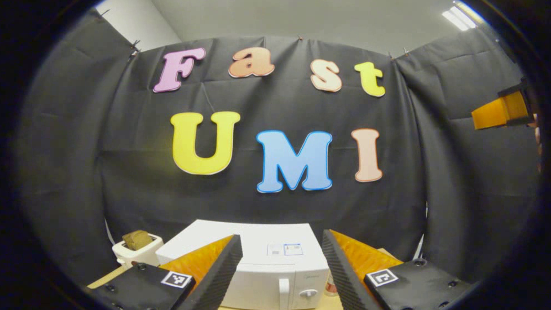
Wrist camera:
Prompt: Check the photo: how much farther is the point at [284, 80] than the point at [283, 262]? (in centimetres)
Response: ~53.8 centimeters

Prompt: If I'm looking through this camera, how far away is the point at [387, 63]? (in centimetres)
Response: ~99.3 centimeters

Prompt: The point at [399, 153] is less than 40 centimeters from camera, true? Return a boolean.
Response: false

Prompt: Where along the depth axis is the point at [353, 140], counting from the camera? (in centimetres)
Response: ~86.7 centimeters

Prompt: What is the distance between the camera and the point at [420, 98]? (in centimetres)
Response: ~79.5 centimeters

